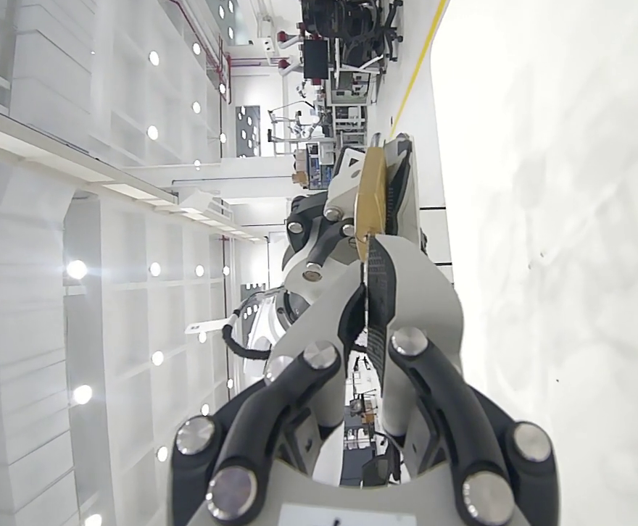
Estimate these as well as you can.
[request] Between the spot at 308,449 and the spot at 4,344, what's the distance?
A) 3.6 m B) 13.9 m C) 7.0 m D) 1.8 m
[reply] A
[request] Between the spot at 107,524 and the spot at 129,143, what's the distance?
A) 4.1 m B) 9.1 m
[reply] A
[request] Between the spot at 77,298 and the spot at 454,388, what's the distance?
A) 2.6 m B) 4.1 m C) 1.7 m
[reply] B
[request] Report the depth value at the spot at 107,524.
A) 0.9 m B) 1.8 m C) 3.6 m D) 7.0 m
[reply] C
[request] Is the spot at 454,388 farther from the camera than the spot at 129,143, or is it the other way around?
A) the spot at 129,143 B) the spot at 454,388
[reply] A
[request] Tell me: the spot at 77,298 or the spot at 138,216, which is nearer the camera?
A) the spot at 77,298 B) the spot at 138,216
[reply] A
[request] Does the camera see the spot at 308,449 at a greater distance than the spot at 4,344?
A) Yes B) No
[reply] B
